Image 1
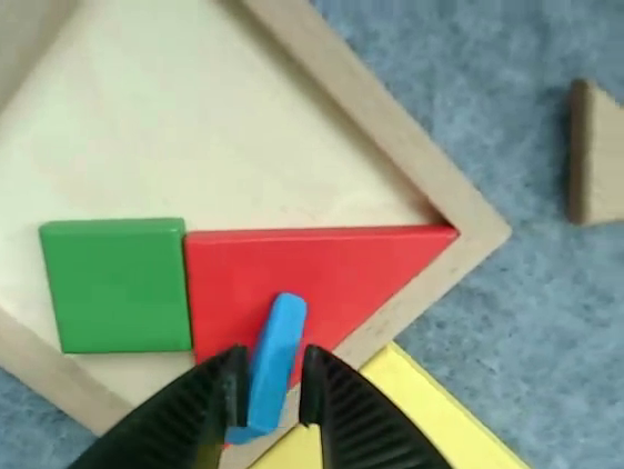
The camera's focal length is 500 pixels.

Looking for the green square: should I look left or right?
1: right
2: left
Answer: 2
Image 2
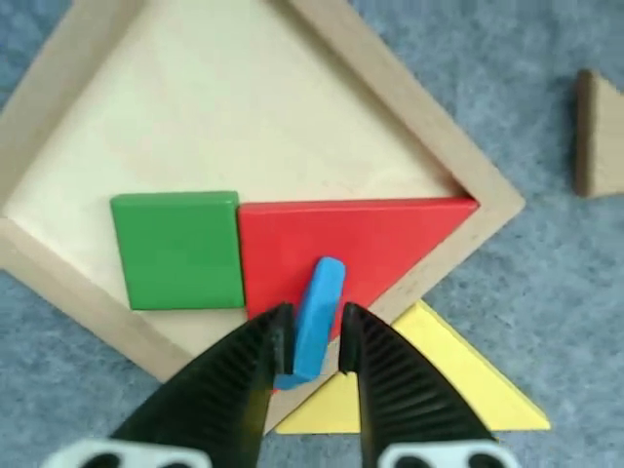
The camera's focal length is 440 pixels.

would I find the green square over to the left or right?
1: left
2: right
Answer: 1
